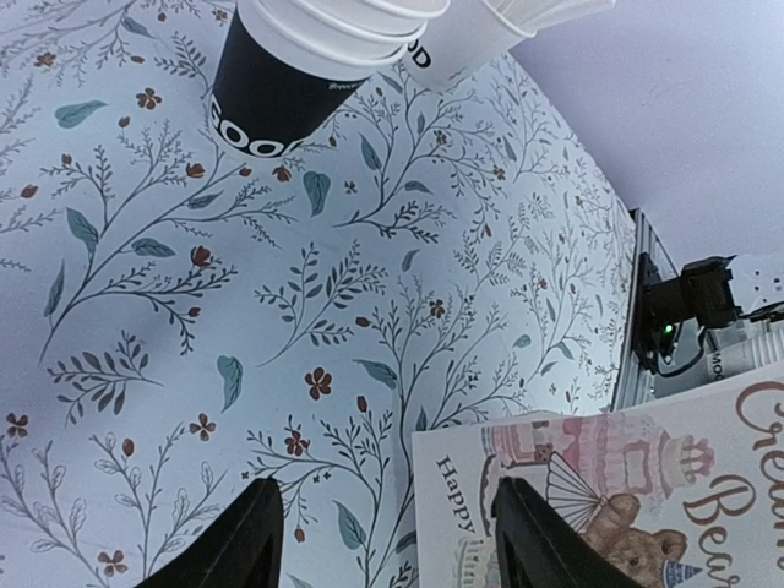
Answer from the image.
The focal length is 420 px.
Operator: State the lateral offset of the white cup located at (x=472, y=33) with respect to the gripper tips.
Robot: 6.8 cm right
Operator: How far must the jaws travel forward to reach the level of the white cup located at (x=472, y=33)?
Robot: 30.0 cm
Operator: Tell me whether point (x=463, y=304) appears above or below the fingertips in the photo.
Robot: above
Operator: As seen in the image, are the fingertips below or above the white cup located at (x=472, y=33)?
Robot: below
